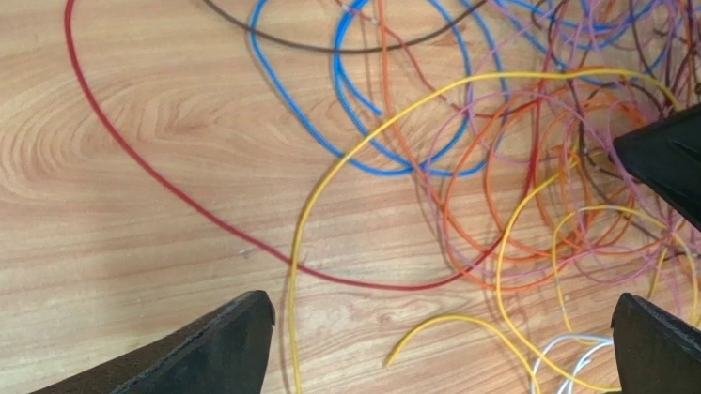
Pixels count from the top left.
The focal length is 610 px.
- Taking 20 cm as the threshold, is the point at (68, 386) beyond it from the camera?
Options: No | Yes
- No
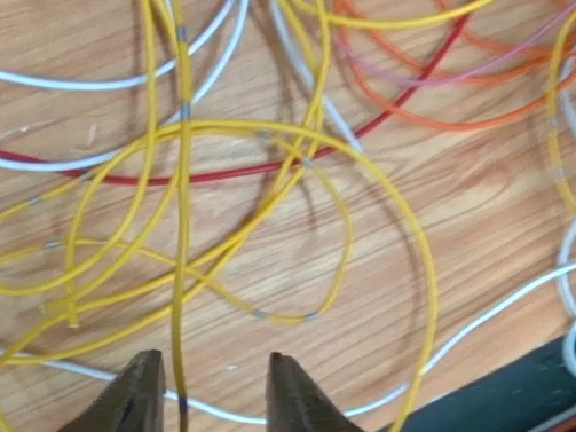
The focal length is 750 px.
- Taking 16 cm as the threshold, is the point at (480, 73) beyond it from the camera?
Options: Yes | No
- Yes
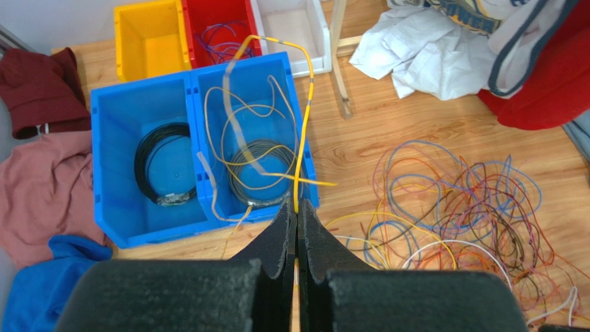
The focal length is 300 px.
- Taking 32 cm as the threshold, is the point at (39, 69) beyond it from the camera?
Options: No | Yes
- Yes
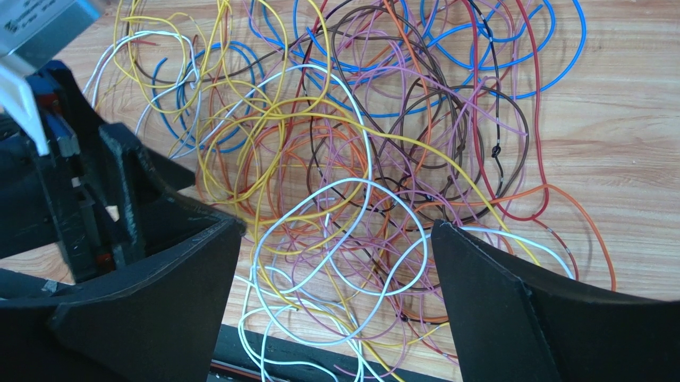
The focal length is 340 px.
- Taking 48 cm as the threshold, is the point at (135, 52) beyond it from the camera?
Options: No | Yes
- No
